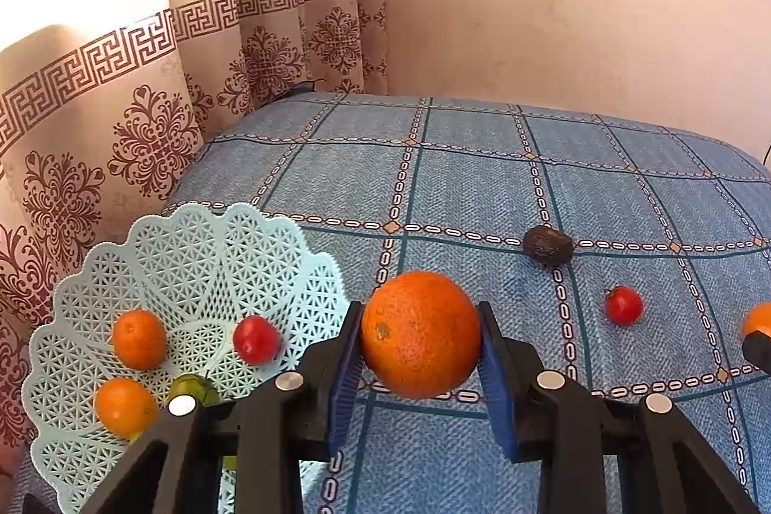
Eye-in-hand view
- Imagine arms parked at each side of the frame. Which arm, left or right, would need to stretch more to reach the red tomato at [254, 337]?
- Right.
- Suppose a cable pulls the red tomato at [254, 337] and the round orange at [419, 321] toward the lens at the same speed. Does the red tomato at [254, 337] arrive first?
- No.
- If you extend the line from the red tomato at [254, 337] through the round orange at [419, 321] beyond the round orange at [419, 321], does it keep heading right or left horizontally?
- Right.
